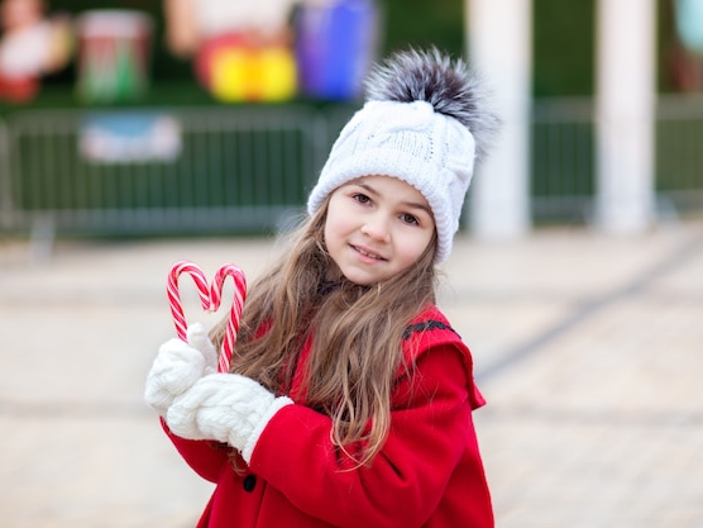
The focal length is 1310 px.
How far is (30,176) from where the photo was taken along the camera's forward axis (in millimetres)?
11569

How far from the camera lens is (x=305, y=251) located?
243 cm

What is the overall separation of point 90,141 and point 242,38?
1.70 meters

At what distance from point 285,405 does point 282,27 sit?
33.5ft

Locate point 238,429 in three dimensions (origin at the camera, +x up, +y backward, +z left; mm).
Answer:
(-271, -2154, 185)

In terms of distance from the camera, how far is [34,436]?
18.3 ft

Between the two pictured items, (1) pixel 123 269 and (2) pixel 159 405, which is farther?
(1) pixel 123 269

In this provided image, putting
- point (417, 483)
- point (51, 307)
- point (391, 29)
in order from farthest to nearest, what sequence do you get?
point (391, 29) > point (51, 307) > point (417, 483)

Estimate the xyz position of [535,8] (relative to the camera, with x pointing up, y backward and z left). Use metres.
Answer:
(2.51, -12.90, -1.81)

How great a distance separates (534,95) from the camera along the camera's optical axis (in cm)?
1245

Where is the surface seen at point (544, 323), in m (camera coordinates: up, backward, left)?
(-0.35, -7.78, -1.14)

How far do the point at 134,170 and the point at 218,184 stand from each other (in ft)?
2.46

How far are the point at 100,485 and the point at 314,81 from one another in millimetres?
7417

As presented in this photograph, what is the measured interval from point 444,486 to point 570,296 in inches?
261

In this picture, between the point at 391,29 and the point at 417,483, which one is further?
the point at 391,29

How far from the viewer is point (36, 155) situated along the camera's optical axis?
1160cm

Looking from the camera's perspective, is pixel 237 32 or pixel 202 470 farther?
pixel 237 32

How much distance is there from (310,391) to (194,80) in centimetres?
1059

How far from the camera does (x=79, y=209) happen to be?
1165cm

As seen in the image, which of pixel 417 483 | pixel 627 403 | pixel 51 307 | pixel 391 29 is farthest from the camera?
pixel 391 29

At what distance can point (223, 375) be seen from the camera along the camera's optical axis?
7.23 ft

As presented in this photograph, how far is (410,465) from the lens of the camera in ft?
6.87

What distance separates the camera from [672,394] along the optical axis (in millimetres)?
6071
